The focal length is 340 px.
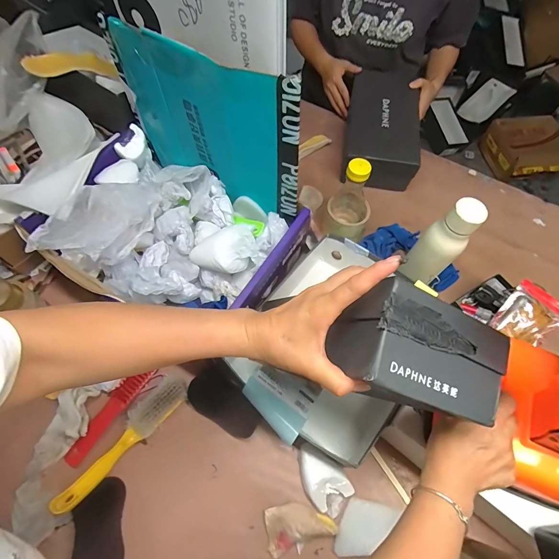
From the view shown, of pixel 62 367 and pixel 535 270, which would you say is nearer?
pixel 62 367

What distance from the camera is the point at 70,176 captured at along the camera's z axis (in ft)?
1.874

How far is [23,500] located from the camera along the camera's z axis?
49.8 centimetres

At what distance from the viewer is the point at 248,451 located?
55.1cm

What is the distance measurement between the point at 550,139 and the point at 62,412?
2.224 metres

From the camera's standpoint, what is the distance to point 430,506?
32.6 cm

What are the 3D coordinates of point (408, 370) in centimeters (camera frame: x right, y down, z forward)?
(10.9, 7.7, 28.9)

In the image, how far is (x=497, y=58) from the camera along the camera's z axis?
5.973 ft

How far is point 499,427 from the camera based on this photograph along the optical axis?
0.368 m

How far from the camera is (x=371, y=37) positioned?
87.9cm

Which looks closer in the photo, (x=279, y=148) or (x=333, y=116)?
(x=279, y=148)

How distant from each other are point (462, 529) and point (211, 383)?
1.221 feet

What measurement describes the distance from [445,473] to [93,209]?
0.618 meters

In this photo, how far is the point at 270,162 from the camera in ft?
1.832

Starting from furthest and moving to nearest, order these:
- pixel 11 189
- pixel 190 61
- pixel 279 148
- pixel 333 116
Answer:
pixel 333 116 > pixel 11 189 > pixel 279 148 > pixel 190 61

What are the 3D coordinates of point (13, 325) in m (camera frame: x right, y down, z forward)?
(-0.219, 0.038, 0.281)

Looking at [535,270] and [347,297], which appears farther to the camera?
[535,270]

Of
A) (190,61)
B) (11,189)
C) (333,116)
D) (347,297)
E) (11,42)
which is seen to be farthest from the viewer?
(333,116)

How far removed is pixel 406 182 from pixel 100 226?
65.2 cm

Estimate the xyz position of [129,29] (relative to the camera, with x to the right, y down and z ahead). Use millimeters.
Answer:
(-212, -355, 486)

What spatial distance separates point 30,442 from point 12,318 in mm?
395

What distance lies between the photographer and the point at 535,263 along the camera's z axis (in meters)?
0.729

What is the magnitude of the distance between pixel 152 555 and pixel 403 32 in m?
1.189
